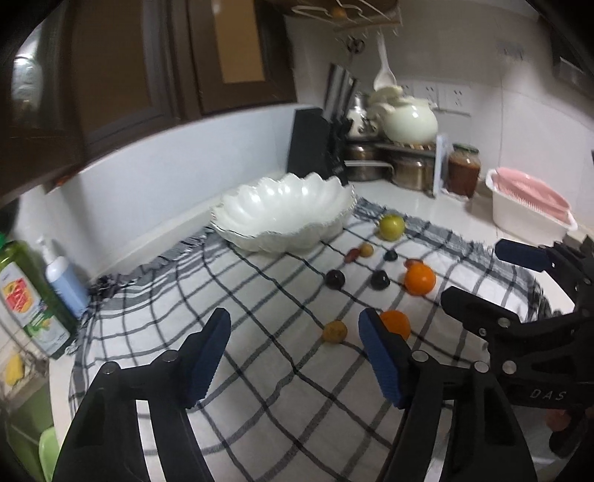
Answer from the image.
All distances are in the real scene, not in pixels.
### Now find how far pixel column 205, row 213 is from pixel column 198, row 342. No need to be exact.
about 47 cm

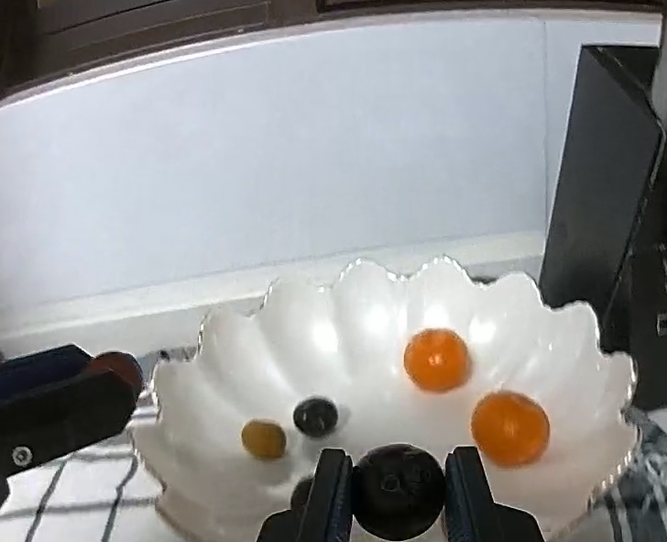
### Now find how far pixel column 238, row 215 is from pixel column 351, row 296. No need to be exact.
about 12 cm

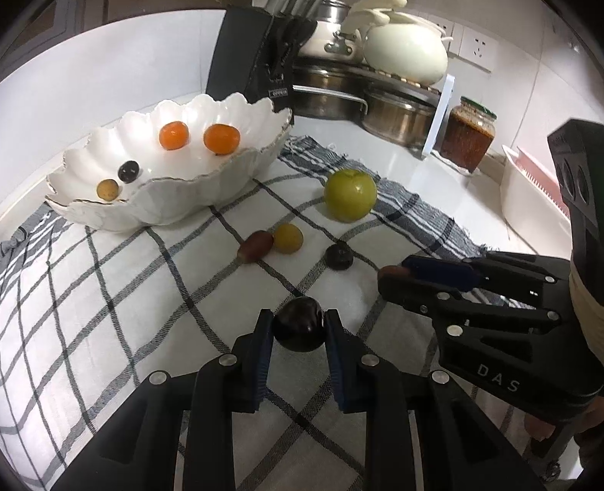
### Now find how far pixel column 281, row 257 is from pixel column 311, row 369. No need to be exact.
about 9 cm

